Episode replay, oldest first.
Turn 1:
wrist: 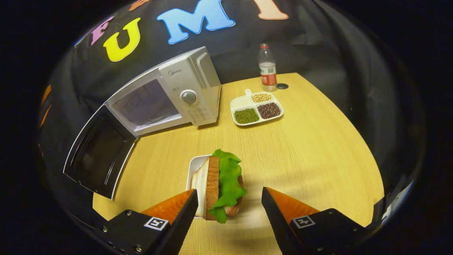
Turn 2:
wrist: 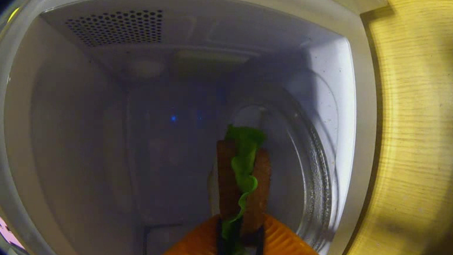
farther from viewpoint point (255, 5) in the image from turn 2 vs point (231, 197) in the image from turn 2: point (231, 197) in the image from turn 2
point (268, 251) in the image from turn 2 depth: 7.3 cm
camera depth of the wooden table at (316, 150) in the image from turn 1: 25.2 cm
